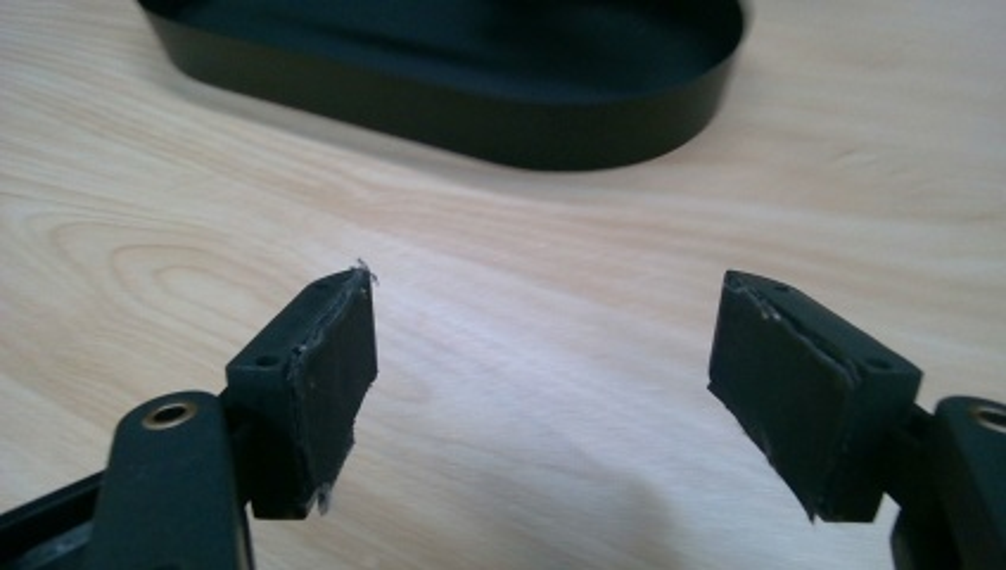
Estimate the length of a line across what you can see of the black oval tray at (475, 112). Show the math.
Real size ≈ 21.8 cm
Edge pixels: (217, 85), (724, 85)
Apparent size = 724 - 217 = 507 px
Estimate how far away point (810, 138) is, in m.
0.204
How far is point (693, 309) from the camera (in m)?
0.153
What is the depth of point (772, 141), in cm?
20.3
